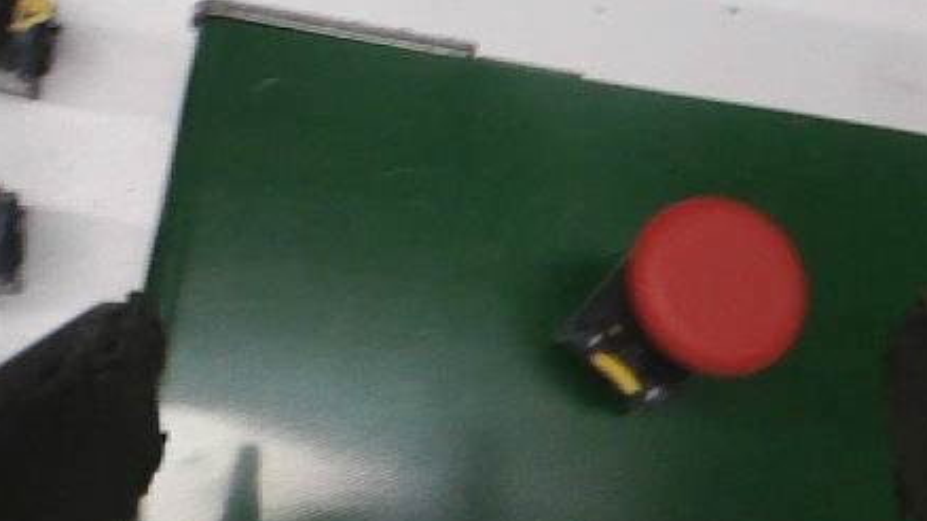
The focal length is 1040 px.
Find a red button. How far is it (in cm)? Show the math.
Pixel: (718, 291)
Edges: (642, 236), (795, 338)
Apparent span = √((795 − 642)² + (338 − 236)²) = 184 px
True span ≈ 3.9 cm
Depth = focal length × true span ÷ apparent span = 1040 × 3.9 ÷ 184 = 22.0 cm
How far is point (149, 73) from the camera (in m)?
0.349
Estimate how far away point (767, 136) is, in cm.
31.2
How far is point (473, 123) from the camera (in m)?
0.295
